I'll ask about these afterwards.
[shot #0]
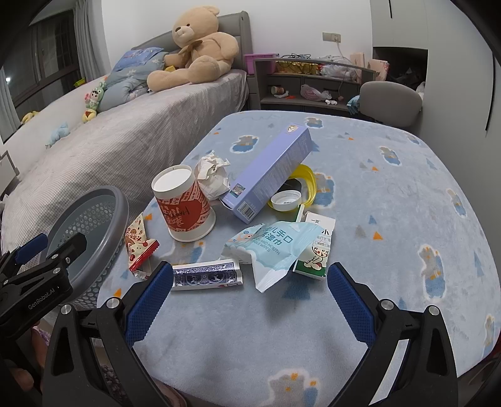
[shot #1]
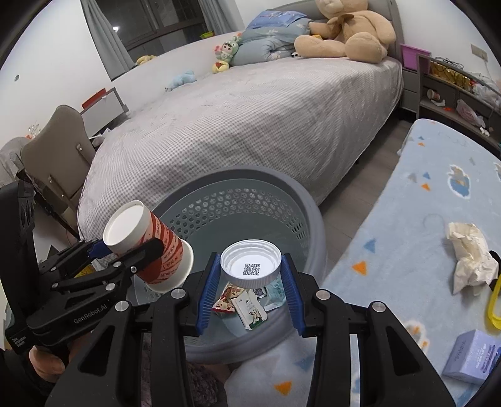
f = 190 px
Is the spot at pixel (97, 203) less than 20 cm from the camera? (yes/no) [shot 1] no
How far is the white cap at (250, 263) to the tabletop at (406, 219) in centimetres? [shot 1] 19.6 cm
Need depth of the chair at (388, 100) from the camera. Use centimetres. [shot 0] 61.5 cm
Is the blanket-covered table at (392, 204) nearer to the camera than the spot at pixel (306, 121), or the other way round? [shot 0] the blanket-covered table at (392, 204)
